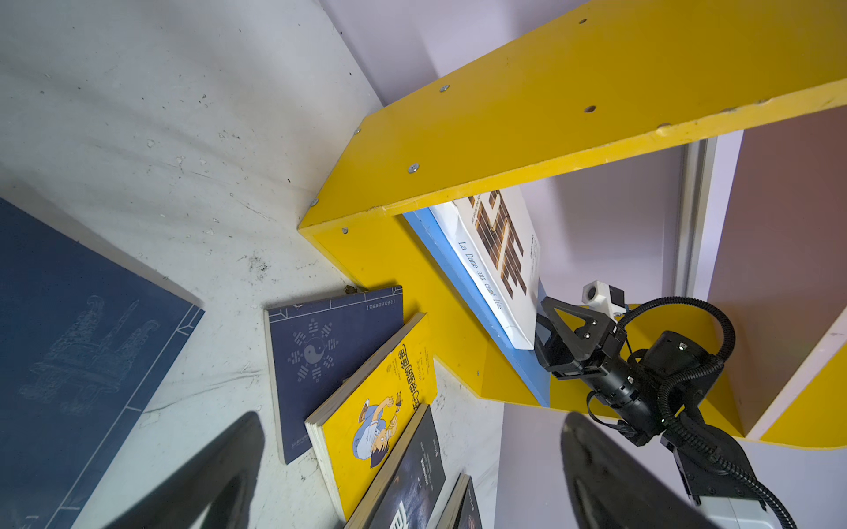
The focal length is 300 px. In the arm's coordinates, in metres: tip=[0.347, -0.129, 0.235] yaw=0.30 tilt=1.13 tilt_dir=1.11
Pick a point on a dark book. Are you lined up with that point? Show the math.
Dark book: at (413, 491)
Going straight down, the gripper lands at: (161, 386)
Error right in the picture ≈ 0.292 m
Error up in the picture ≈ -0.152 m
Picture right, in the arm's axes = (cos(yaw), sin(yaw)) = (cos(0.30), sin(0.30)) = (0.955, 0.296)
Picture up, in the arm's axes = (-sin(yaw), cos(yaw)) = (-0.296, 0.955)
Move = error right · picture right + error up · picture up = 0.292 · (0.955, 0.296) + (-0.152) · (-0.296, 0.955) = (0.324, -0.059) m
Target = tip + move = (0.347, -0.129) + (0.324, -0.059) = (0.671, -0.188) m
Length of the move = √(0.324² + (-0.059)²) = 0.329 m
Lined up (within 0.02 m)? 0.329 ≥ 0.02, so no
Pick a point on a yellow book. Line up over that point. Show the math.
Yellow book: at (357, 425)
Going straight down, the gripper lands at: (161, 386)
Error right in the picture ≈ 0.172 m
Error up in the picture ≈ -0.053 m
Picture right, in the arm's axes = (cos(yaw), sin(yaw)) = (cos(0.30), sin(0.30)) = (0.955, 0.296)
Picture up, in the arm's axes = (-sin(yaw), cos(yaw)) = (-0.296, 0.955)
Move = error right · picture right + error up · picture up = 0.172 · (0.955, 0.296) + (-0.053) · (-0.296, 0.955) = (0.180, 0.000) m
Target = tip + move = (0.347, -0.129) + (0.180, 0.000) = (0.527, -0.129) m
Length of the move = √(0.180² + 0.000²) = 0.180 m
Lined up already (within 0.02 m)? 0.180 ≥ 0.02, so no
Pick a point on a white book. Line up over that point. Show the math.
White book: at (483, 223)
Going straight down, the gripper lands at: (161, 386)
Error right in the picture ≈ 0.182 m
Error up in the picture ≈ 0.133 m
Picture right, in the arm's axes = (cos(yaw), sin(yaw)) = (cos(0.30), sin(0.30)) = (0.955, 0.296)
Picture up, in the arm's axes = (-sin(yaw), cos(yaw)) = (-0.296, 0.955)
Move = error right · picture right + error up · picture up = 0.182 · (0.955, 0.296) + 0.133 · (-0.296, 0.955) = (0.134, 0.181) m
Target = tip + move = (0.347, -0.129) + (0.134, 0.181) = (0.481, 0.052) m
Length of the move = √(0.134² + 0.181²) = 0.225 m
Lined up already (within 0.02 m)? 0.225 ≥ 0.02, so no
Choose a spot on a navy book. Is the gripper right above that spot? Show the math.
Navy book: at (324, 335)
Going straight down, the gripper lands at: (161, 386)
Error right in the picture ≈ 0.131 m
Error up in the picture ≈ 0.035 m
Picture right, in the arm's axes = (cos(yaw), sin(yaw)) = (cos(0.30), sin(0.30)) = (0.955, 0.296)
Picture up, in the arm's axes = (-sin(yaw), cos(yaw)) = (-0.296, 0.955)
Move = error right · picture right + error up · picture up = 0.131 · (0.955, 0.296) + 0.035 · (-0.296, 0.955) = (0.115, 0.072) m
Target = tip + move = (0.347, -0.129) + (0.115, 0.072) = (0.462, -0.057) m
Length of the move = √(0.115² + 0.072²) = 0.136 m
Lined up (within 0.02 m)? 0.136 ≥ 0.02, so no
